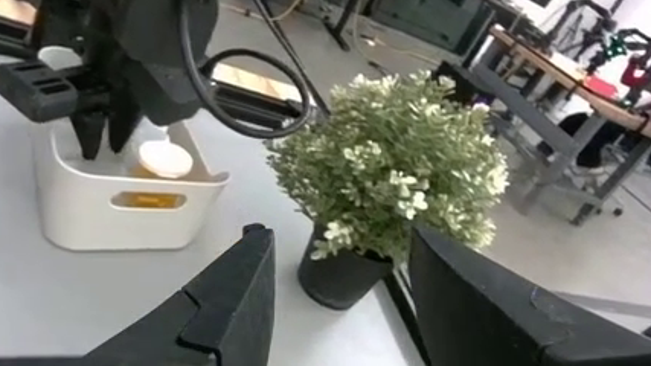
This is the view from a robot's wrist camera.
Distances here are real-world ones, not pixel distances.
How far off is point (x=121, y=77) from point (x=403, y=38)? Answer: 486.5 cm
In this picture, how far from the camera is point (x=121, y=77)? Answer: 36.0 cm
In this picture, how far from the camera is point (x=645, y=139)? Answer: 303.6 cm
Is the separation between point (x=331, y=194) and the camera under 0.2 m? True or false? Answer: false
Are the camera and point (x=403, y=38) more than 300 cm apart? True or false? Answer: true
